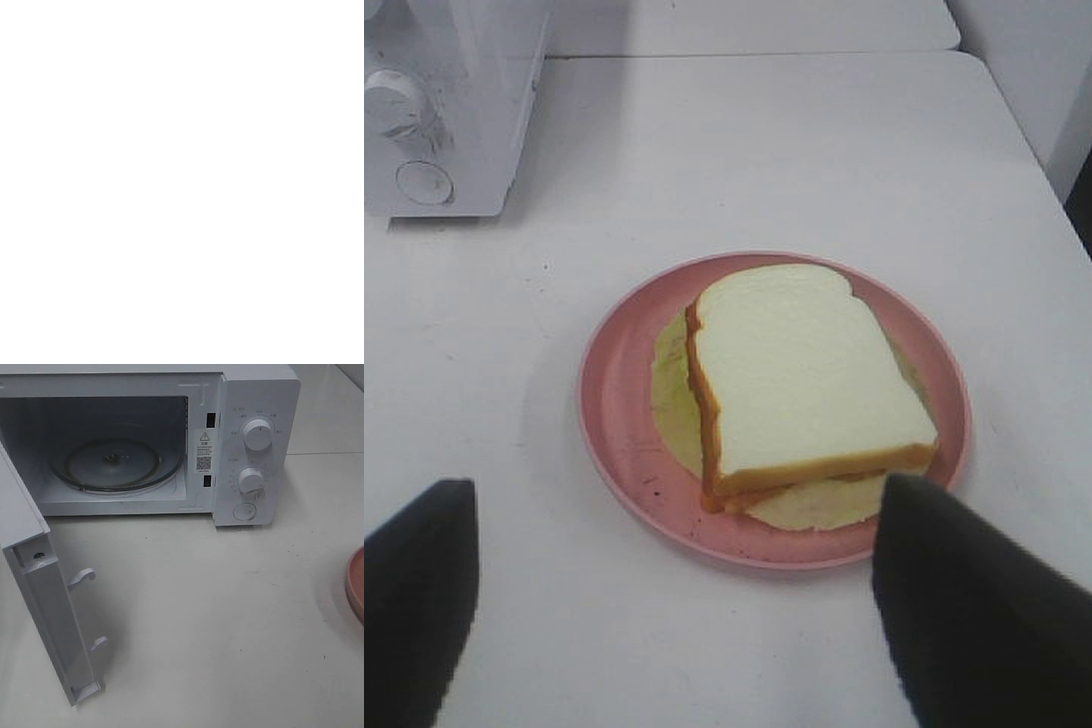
The forward distance from the fingertips along the tool axis to the round pink plate at 623,418 is twenty-seven centimetres.
Only counting the approach direction, the sandwich at 806,381 is forward of the fingertip plane by twenty-four centimetres.
To line up with the sandwich at 806,381, the gripper must shift right.
